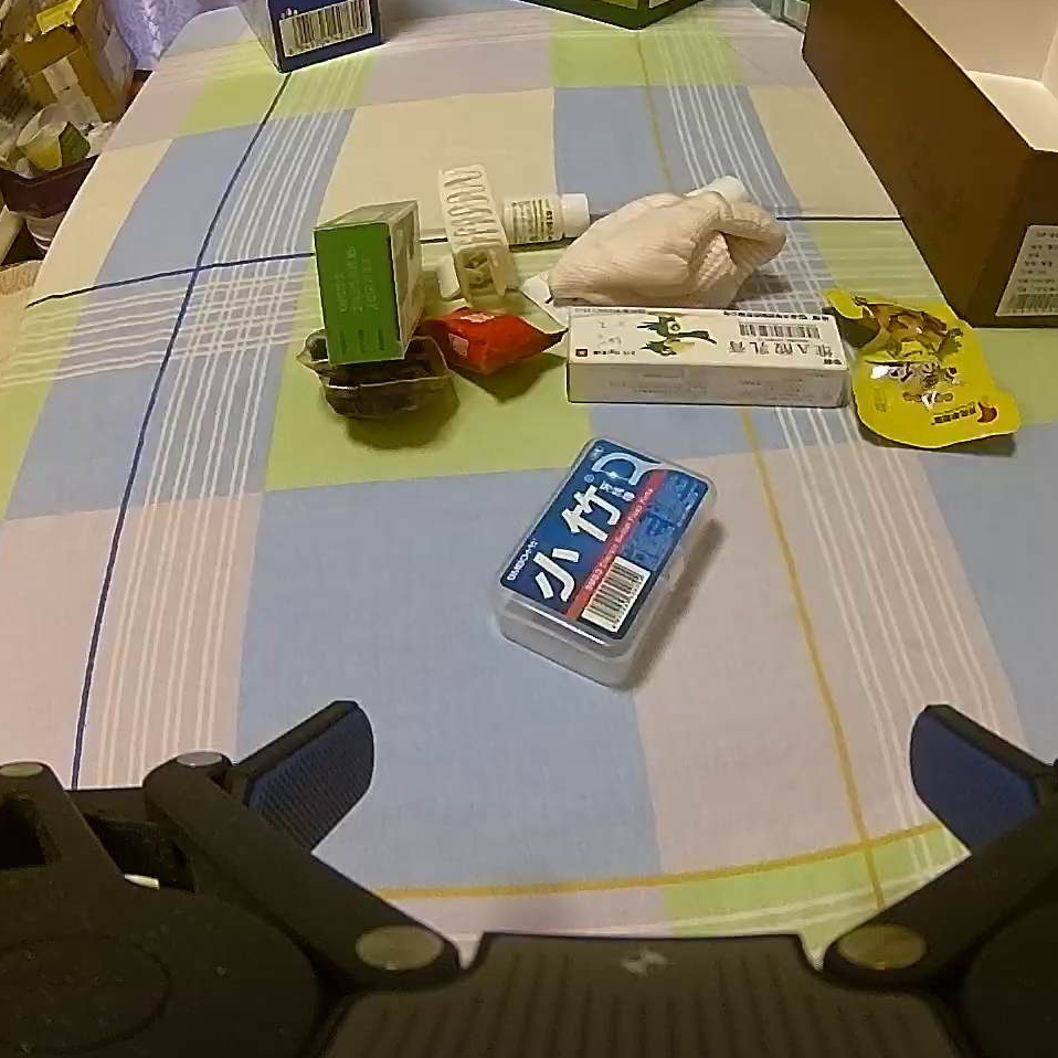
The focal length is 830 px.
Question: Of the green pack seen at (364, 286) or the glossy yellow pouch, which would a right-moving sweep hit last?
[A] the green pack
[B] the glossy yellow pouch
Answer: B

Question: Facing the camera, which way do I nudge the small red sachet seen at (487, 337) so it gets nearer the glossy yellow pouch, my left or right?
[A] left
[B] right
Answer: A

